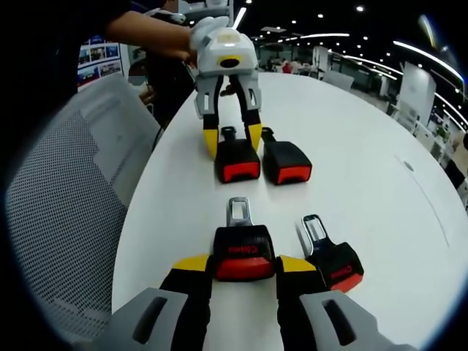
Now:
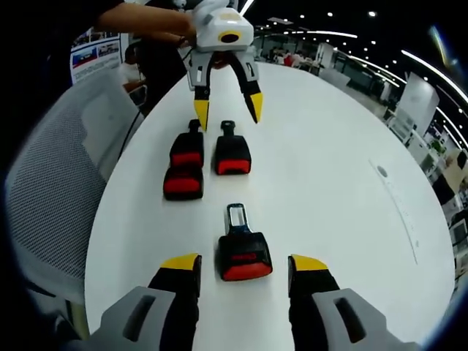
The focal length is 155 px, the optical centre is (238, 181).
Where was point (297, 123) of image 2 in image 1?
[325, 127]
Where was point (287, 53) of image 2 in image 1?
[284, 61]
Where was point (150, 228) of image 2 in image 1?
hidden
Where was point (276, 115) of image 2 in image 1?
[304, 119]
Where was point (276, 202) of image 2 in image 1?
[337, 209]
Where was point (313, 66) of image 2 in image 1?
[312, 72]
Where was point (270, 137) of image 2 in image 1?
[307, 141]
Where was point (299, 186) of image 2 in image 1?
[351, 189]
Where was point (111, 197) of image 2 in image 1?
[133, 221]
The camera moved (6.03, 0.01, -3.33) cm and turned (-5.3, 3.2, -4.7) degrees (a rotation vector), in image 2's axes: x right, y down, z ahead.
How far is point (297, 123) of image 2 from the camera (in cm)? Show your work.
In image 1: (325, 127)
Lens distortion: too large to triangulate
Depth ≈ 36.1 cm
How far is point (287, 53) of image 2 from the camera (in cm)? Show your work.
In image 1: (284, 61)
Lens distortion: too large to triangulate
Depth ≈ 384.9 cm
